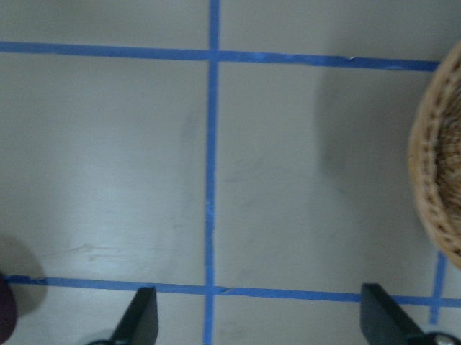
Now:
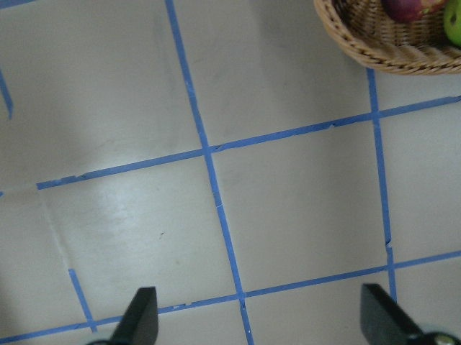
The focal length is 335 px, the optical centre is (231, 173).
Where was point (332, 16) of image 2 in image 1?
[430, 195]
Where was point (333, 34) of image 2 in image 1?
[424, 218]
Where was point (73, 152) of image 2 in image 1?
[36, 247]
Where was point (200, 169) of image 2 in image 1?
[195, 310]
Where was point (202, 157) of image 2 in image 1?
[202, 296]
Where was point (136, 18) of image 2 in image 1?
[166, 110]
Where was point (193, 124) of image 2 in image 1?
[201, 254]
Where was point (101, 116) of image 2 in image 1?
[85, 214]
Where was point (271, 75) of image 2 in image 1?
[318, 222]
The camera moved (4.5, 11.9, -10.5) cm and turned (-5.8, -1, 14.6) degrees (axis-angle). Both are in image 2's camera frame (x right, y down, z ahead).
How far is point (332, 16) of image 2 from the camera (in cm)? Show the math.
Match in image 1: (430, 195)
Lens distortion: small
Corrected for the turn = (430, 195) rotated by (5.8, 1, -14.6) degrees = (434, 109)
Shift in x = 434 - 332 = 102 px
Pixels from centre = 434 - 231 = 203 px
Depth = (focal length · move right - pixels from centre · move ahead) / shift = (335 · 4.5 - 203 · (-10.5)) / 102 = (1507.5 - (-2131.5)) / 102 = 3639 / 102 = 35.7 cm
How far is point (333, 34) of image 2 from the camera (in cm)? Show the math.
Match in image 1: (424, 218)
Lens distortion: small
Corrected for the turn = (424, 218) rotated by (5.8, 1, -14.6) degrees = (432, 133)
Shift in x = 432 - 333 = 99 px
Pixels from centre = 432 - 231 = 201 px
Depth = (focal length · move right - pixels from centre · move ahead) / shift = (335 · 4.5 - 201 · (-10.5)) / 99 = (1507.5 - (-2110.5)) / 99 = 3618 / 99 = 36.5 cm
